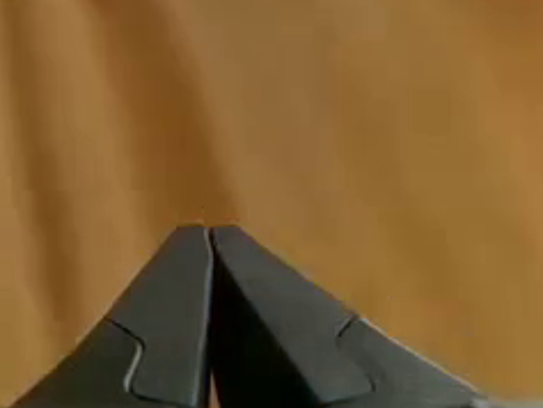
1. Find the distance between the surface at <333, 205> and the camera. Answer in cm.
Depth: 33.2 cm.
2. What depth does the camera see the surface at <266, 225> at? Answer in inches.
Roughly 12.6 in.
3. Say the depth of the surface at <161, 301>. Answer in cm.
The surface at <161, 301> sits about 7.9 cm away.
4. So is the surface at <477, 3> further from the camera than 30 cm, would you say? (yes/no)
Yes
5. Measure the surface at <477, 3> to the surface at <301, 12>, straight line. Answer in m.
That's roughly 0.098 m.
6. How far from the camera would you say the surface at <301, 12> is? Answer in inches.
It's 14.8 in away.
